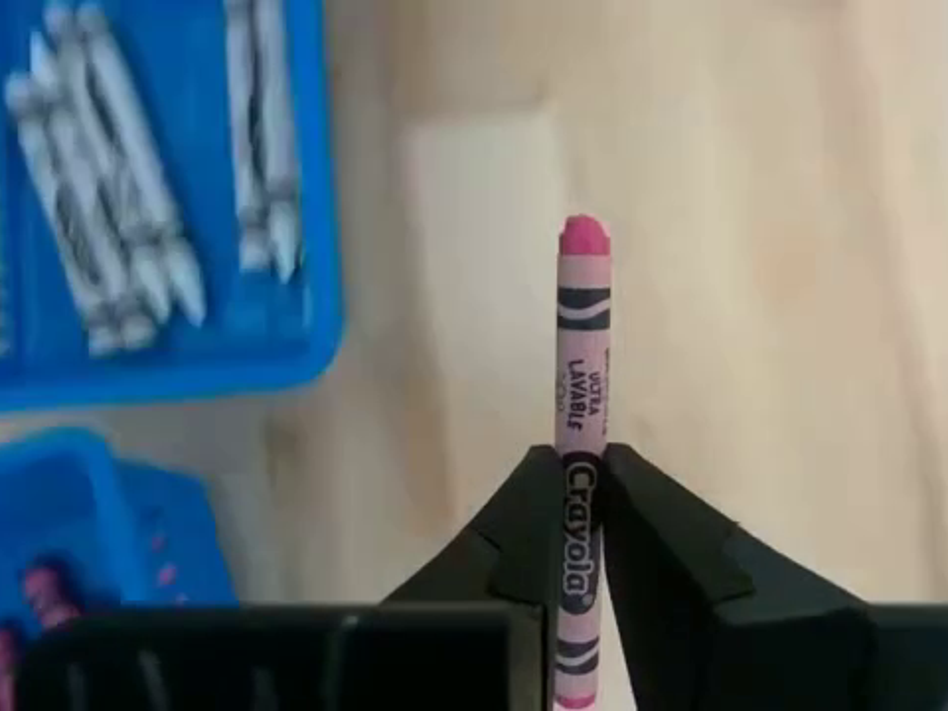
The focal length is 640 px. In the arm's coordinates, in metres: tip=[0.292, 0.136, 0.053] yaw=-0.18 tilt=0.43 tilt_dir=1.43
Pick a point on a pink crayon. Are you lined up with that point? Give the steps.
Pink crayon: pixel (579, 376)
Spot straight below the gripper: (570, 444)
Offset right in the picture: about -0.003 m
Offset up in the picture: about 0.015 m
Picture right, in the arm's axes = (cos(yaw), sin(yaw)) = (cos(-0.18), sin(-0.18)) = (0.984, -0.179)
Picture up, in the arm's axes = (-sin(yaw), cos(yaw)) = (0.179, 0.984)
Move = offset right * picture right + offset up * picture up = -0.003 * (0.984, -0.179) + 0.015 * (0.179, 0.984) = (0.000, 0.015) m
New position = tip + move = (0.292, 0.136) + (0.000, 0.015) = (0.292, 0.151) m
Length of the move = sqrt(0.000^2 + 0.015^2) = 0.015 m
Lined up (within 0.02 m)? 0.015 < 0.02, so yes
